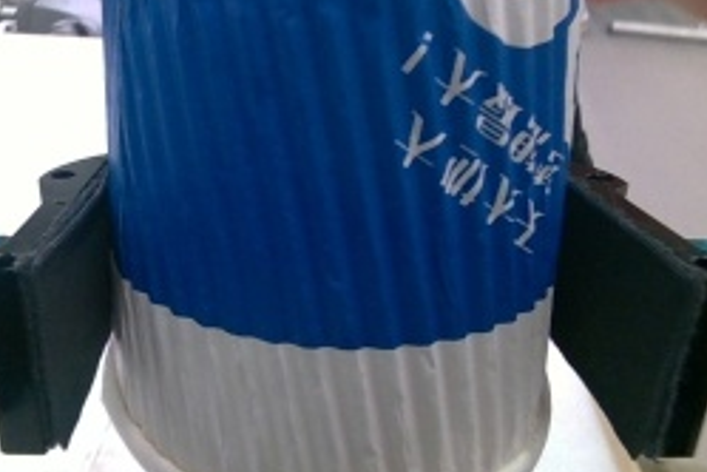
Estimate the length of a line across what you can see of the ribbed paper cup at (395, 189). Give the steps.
True size ~ 5.7 cm
Endpoints: (112, 189), (563, 189)
Size in pixels = 563 - 112 = 451 px
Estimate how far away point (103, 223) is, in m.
0.091
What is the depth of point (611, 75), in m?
2.295
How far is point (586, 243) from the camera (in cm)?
8.9
